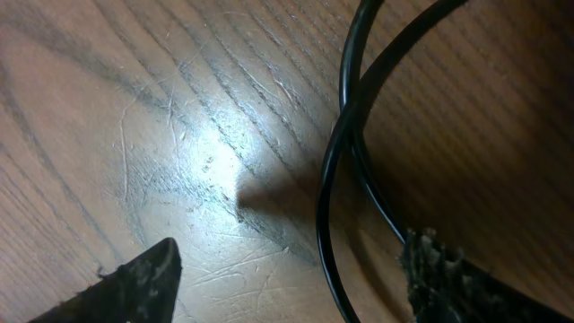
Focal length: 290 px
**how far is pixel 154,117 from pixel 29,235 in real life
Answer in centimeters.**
Roughly 10.6 cm.

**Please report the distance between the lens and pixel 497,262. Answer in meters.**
0.099 m from the camera.

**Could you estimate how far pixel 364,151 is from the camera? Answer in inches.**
The camera is 3.9 in from pixel 364,151.

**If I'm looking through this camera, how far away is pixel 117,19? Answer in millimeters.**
I'd say 112 mm.

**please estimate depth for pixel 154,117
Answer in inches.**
Pixel 154,117 sits about 4.6 in away.

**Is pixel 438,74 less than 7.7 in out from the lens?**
Yep

